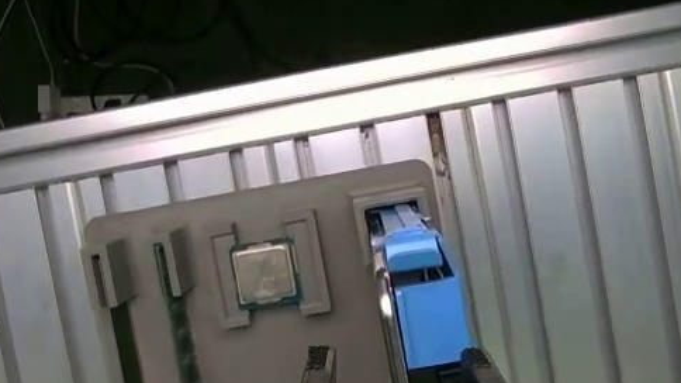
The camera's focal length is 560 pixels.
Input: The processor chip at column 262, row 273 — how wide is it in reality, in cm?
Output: approximately 3.4 cm
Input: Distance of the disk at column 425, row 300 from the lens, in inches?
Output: approximately 6.8 in
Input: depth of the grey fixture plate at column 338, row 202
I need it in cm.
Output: approximately 32.4 cm
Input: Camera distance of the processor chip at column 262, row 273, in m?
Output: approximately 0.312 m
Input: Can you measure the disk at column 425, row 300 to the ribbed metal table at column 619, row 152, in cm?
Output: approximately 21.4 cm
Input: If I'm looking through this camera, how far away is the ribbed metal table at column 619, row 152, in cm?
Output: approximately 33.2 cm
